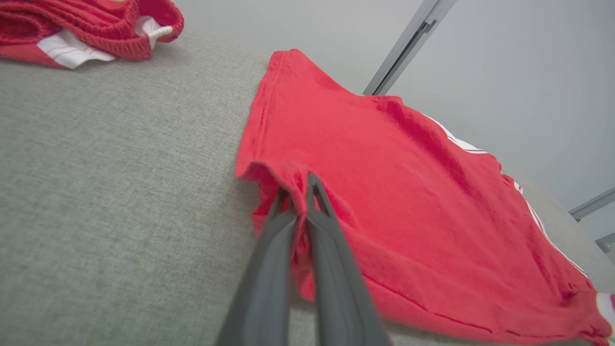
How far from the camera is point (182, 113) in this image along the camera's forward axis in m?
0.181

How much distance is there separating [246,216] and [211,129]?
7.9 centimetres

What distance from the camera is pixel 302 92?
0.280m

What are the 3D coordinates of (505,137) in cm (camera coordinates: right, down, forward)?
(65.9, -10.0, 75.7)

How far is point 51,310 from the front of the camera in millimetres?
89

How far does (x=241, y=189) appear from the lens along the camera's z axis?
0.158m

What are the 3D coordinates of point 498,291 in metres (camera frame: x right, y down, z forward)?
(0.163, 0.106, 0.192)

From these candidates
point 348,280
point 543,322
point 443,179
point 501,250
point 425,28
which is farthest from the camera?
point 425,28

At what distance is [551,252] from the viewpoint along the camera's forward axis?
26.4 cm

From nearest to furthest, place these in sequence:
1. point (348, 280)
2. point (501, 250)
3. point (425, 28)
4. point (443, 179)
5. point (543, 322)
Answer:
point (348, 280) → point (543, 322) → point (501, 250) → point (443, 179) → point (425, 28)

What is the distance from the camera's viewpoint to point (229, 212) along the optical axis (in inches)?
5.71

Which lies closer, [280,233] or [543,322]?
[280,233]

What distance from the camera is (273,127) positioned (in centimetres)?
21.1

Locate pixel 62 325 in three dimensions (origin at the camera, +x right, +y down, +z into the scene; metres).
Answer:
(-0.100, 0.065, 0.088)

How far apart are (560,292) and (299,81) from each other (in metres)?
0.371

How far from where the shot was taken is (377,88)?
712mm

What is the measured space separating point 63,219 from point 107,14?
7.41 inches

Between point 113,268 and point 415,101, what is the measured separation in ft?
2.540

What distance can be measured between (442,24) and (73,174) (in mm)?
735

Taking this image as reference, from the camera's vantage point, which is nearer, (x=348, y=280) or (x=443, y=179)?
(x=348, y=280)

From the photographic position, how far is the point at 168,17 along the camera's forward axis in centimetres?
20.8

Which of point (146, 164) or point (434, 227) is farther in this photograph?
point (434, 227)
